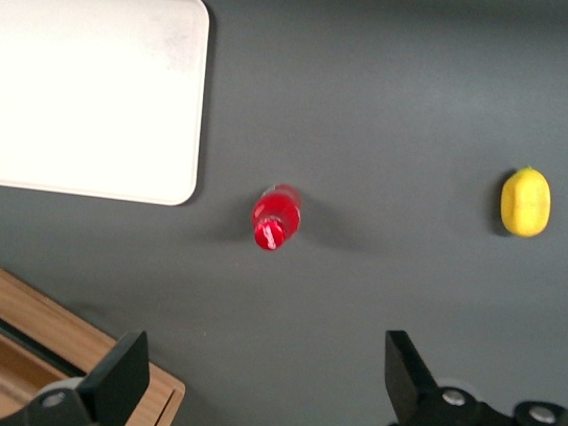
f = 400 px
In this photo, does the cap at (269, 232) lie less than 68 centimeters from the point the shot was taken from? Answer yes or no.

yes

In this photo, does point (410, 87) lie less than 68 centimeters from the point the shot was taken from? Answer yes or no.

yes

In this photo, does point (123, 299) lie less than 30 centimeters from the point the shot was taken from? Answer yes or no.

no

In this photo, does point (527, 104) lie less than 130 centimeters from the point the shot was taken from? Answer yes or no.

yes

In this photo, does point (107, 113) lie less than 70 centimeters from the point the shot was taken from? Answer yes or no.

yes

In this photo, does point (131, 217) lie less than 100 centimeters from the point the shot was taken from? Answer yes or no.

yes

